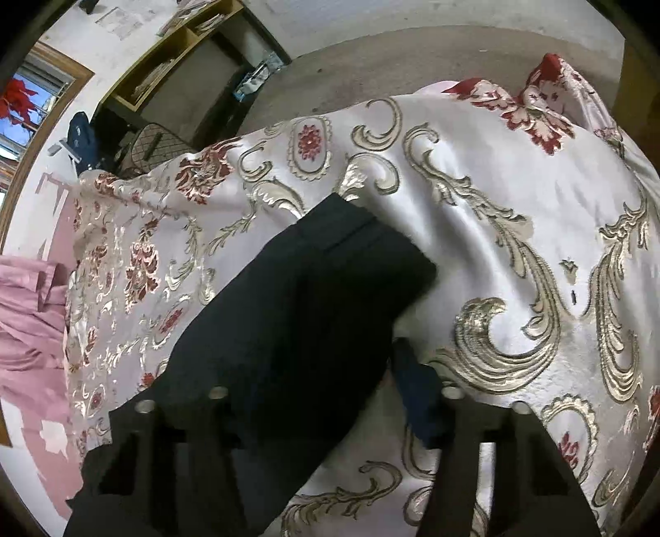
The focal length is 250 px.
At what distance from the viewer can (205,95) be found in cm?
96.0

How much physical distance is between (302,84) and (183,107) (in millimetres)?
579

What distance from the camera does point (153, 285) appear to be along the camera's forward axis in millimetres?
292

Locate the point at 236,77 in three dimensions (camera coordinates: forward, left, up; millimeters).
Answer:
(1116, 574, 1223)

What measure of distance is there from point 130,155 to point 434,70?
102.2 cm

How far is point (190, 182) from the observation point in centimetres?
27.5

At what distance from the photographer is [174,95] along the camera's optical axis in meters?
0.766

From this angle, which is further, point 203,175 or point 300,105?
point 300,105

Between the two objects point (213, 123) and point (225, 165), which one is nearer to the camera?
point (225, 165)

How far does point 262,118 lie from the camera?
98.1 centimetres

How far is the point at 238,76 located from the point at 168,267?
1.529 metres

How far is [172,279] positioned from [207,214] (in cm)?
9.0

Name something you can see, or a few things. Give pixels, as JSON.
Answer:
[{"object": "bedspread", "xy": [515, 256]}, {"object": "bare floor", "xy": [392, 57]}, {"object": "dark bag", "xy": [83, 136]}]

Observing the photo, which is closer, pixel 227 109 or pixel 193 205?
pixel 193 205

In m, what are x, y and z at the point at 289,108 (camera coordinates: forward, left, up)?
(0.905, 0.178, 0.726)

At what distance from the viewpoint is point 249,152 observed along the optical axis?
0.733 feet

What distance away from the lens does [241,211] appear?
22.4cm

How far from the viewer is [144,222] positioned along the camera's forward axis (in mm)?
358
